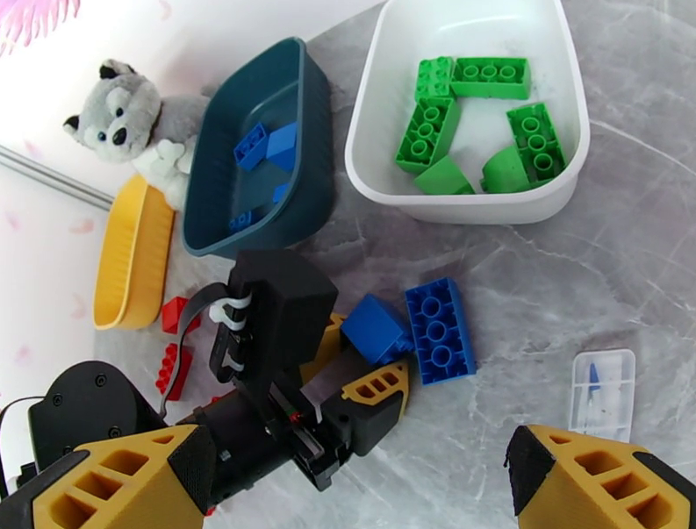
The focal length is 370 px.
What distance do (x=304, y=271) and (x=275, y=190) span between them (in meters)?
0.21

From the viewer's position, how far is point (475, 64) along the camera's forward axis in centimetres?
26.2

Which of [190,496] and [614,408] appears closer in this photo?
[190,496]

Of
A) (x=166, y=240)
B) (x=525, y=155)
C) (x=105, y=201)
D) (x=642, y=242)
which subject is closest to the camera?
(x=642, y=242)

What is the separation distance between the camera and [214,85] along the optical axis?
50.7 centimetres

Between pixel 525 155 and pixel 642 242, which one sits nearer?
pixel 642 242

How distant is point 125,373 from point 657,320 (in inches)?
25.89

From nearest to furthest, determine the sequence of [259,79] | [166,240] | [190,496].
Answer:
[190,496] → [259,79] → [166,240]

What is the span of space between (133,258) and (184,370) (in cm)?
16.1

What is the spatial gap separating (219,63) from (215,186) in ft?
0.76

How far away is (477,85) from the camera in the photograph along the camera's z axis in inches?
9.87

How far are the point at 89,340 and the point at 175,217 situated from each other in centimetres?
44.5

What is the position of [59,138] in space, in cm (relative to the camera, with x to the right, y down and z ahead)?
(-59.9, -26.1, 53.8)

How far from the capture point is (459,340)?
0.737 feet

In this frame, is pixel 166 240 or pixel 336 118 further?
pixel 166 240

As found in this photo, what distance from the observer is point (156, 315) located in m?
0.46

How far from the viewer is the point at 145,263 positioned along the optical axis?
440mm

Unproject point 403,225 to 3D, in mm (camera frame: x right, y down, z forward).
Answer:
(43, -30, 285)

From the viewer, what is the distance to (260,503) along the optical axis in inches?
11.33

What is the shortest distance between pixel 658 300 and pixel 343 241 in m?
0.25

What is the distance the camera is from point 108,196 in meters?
0.76

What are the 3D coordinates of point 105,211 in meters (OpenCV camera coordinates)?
(-0.606, -0.132, 0.766)

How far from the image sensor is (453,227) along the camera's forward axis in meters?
0.26
